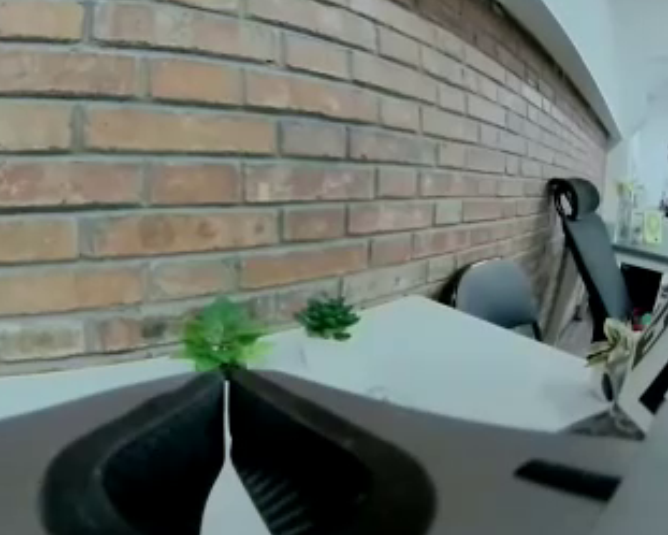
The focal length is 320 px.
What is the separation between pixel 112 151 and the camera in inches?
9.99

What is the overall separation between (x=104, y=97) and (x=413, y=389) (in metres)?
0.462

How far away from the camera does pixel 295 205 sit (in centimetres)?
42.5

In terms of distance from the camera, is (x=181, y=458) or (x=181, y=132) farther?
(x=181, y=132)

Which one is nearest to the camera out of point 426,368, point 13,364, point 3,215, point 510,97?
point 3,215

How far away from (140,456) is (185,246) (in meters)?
0.307

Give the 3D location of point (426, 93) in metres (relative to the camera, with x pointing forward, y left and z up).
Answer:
(0.560, -0.183, 0.306)

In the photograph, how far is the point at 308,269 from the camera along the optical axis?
468 mm

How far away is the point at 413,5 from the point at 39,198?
0.660m

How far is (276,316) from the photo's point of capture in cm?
45.2

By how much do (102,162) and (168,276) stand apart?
14.7 cm

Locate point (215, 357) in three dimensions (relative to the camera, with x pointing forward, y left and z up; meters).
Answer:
(0.275, 0.101, -0.084)

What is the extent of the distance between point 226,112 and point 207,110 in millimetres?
24

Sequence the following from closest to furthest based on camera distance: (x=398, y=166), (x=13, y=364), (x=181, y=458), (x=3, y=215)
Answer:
(x=181, y=458)
(x=3, y=215)
(x=13, y=364)
(x=398, y=166)

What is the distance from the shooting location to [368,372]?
407 mm

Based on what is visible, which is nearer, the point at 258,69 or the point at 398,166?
the point at 258,69

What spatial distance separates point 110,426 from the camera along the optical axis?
63mm

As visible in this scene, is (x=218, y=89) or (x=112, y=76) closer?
(x=112, y=76)

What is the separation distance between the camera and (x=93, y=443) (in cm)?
5.5

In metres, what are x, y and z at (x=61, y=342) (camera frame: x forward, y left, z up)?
(0.267, 0.282, -0.095)

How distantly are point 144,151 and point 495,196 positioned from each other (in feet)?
2.717

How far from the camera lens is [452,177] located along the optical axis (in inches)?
26.36

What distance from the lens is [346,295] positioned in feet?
1.762
